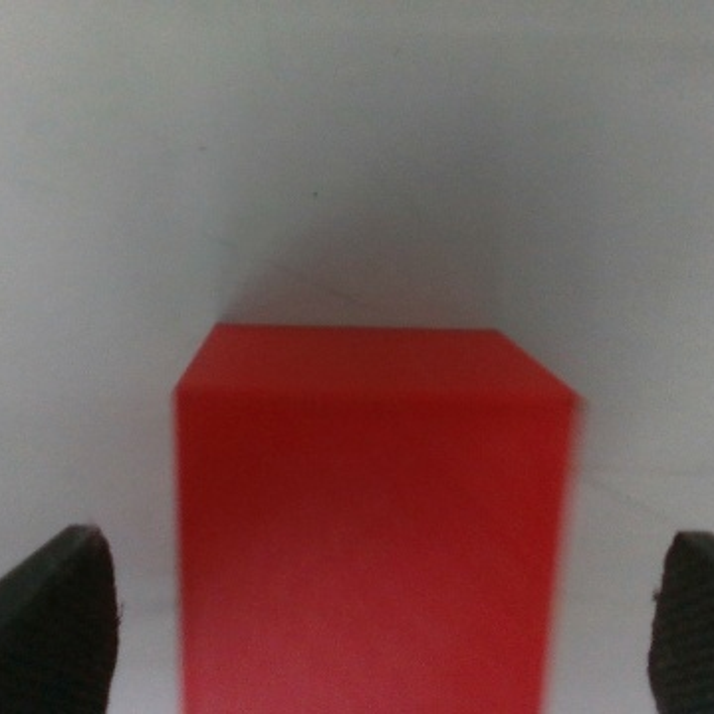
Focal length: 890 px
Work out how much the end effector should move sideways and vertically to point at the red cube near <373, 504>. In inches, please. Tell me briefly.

Go 0.0 inches to the left and 0.7 inches up.

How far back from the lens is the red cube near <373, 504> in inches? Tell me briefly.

It's roughly 4.3 inches from the lens.

